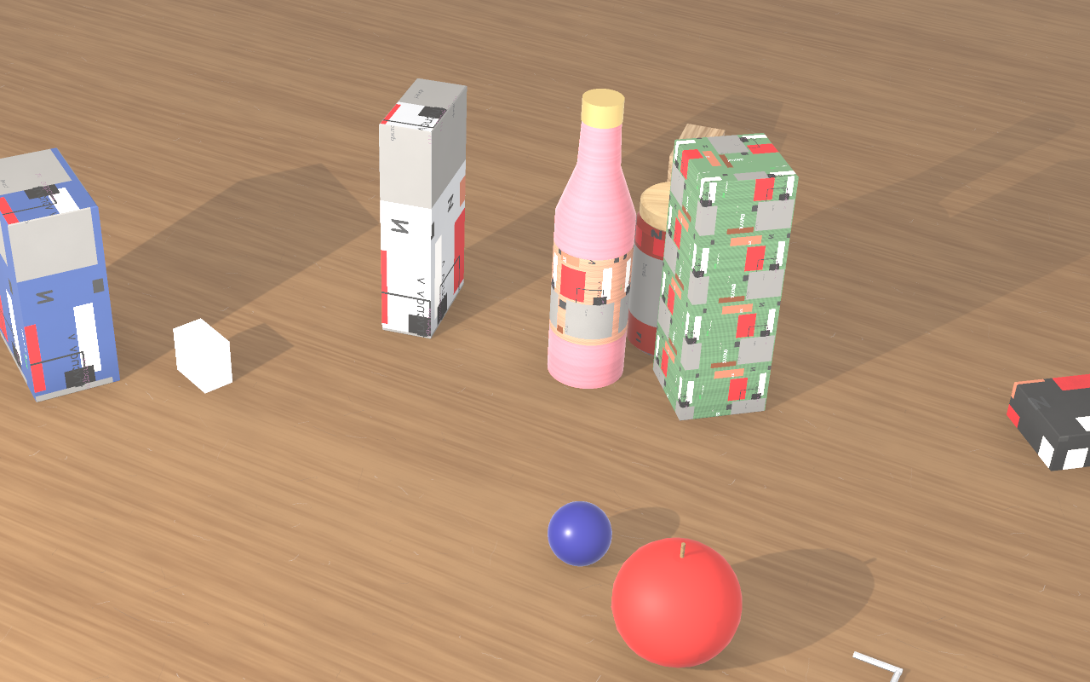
line length the bottle seen at [593, 253] to the surface at [642, 292]:
0.09 meters
line length the box seen at [54, 278] to the ball seen at [579, 534]:
0.42 meters
line length the surface at [764, 312] to the surface at [158, 120]:
0.71 meters
line length the surface at [794, 300] to the surface at [432, 314]:
0.31 meters
line length the surface at [980, 155] to the surface at [923, 72]:
0.20 meters
lens-to-surface at [642, 292] distance:
1.25 meters
the bottle seen at [593, 253] camera depth:
1.18 meters
depth to the box seen at [54, 278]:
1.15 meters
